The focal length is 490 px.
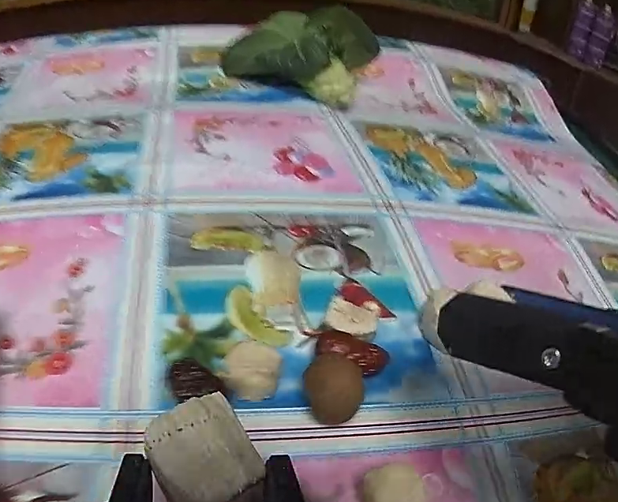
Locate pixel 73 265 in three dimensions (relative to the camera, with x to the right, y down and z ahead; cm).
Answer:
(-11.6, 0.5, 22.3)

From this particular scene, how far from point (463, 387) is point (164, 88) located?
359 mm

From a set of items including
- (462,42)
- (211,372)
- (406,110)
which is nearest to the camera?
(211,372)

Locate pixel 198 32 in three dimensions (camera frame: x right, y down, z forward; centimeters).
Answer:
(-11.1, -25.2, 50.6)

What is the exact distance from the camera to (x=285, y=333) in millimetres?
211

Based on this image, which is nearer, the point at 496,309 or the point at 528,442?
the point at 496,309

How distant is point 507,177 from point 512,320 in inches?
12.06

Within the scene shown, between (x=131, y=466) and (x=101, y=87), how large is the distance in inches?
15.93

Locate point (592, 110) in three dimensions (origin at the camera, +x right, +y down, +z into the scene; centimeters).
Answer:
(88.3, -46.1, 127.6)

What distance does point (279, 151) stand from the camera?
34.2 cm

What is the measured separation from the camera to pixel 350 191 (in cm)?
31.1

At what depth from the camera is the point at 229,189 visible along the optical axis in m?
0.294

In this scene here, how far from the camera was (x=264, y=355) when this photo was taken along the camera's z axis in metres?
0.181

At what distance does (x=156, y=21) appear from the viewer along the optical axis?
3.586 ft

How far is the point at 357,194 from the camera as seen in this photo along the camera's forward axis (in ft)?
1.016

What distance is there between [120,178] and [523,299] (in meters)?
0.241

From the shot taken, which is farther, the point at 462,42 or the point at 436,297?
the point at 462,42

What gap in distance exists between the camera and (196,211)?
0.269 meters

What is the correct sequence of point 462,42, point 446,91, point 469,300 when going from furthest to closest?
1. point 462,42
2. point 446,91
3. point 469,300

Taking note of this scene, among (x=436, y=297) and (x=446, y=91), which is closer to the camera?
(x=436, y=297)

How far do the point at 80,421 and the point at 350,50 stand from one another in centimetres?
40.2

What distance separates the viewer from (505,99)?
1.765 feet

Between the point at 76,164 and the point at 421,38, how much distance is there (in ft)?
3.932
